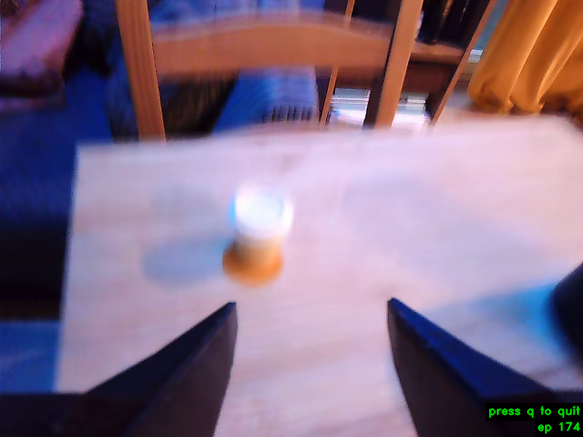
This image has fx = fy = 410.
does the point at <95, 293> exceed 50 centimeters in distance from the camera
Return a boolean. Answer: False
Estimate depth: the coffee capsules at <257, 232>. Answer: 22.3 centimeters
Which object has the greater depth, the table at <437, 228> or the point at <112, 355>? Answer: The table at <437, 228>
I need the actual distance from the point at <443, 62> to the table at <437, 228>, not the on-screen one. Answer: 109.8 centimeters
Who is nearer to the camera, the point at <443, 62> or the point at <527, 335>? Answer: The point at <527, 335>
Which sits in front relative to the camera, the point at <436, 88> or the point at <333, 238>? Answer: The point at <333, 238>
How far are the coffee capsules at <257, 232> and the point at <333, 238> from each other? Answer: 7.4 centimeters
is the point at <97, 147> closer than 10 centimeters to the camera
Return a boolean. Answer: False
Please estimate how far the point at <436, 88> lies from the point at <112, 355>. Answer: 130.2 centimeters
